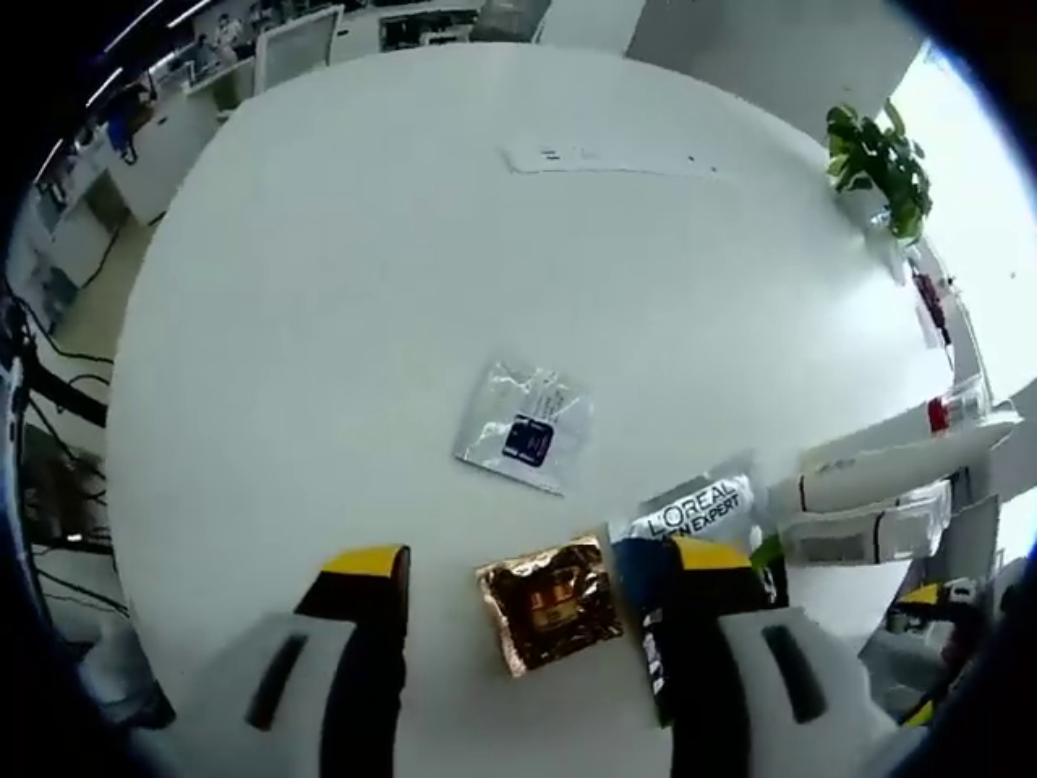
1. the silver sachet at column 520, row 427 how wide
6.3 centimetres.
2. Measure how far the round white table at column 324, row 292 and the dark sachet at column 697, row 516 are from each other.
27.2 centimetres.
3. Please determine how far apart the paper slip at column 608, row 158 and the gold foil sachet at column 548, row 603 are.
37.6 centimetres.
